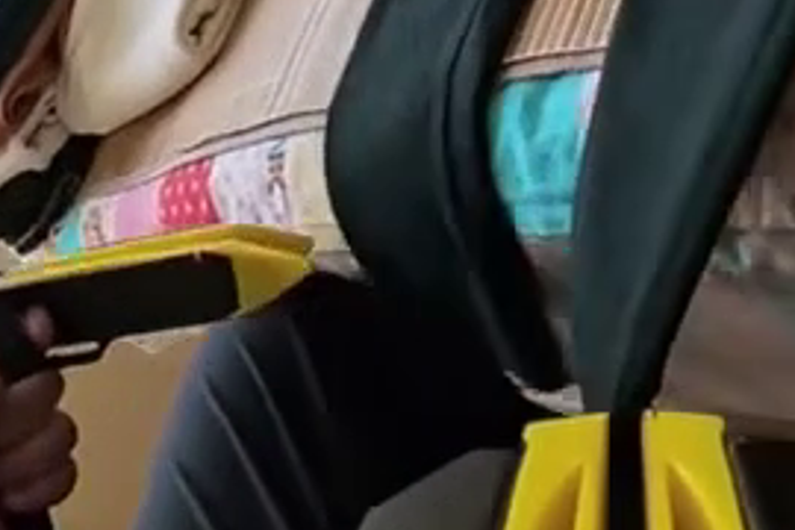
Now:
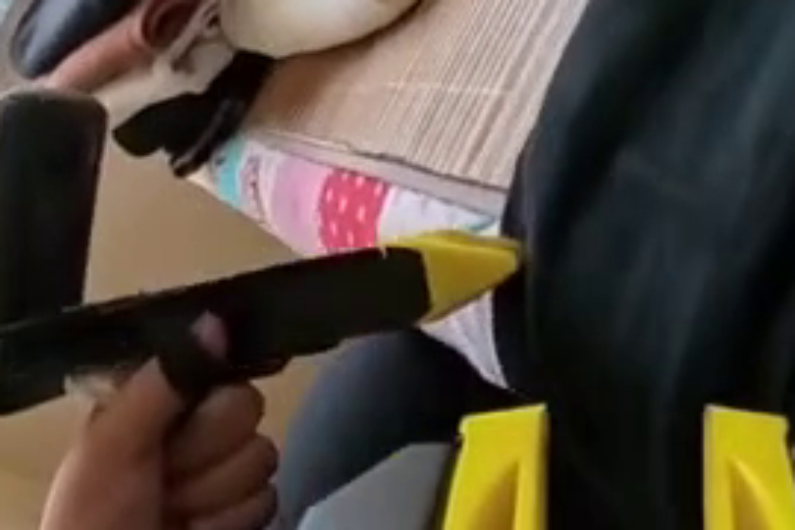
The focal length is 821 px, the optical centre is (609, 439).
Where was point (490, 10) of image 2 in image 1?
[269, 39]
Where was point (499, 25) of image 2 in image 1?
[276, 43]
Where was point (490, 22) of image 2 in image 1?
[270, 44]
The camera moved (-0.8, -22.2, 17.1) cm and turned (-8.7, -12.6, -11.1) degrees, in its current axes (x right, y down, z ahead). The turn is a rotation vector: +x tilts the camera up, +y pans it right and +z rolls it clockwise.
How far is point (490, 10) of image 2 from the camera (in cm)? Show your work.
Same point in image 1: (269, 39)
Lens distortion: too large to triangulate
Estimated depth ≈ 40.4 cm
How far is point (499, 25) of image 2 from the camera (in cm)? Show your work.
Same point in image 1: (276, 43)
Lens distortion: too large to triangulate
Estimated depth ≈ 38.9 cm
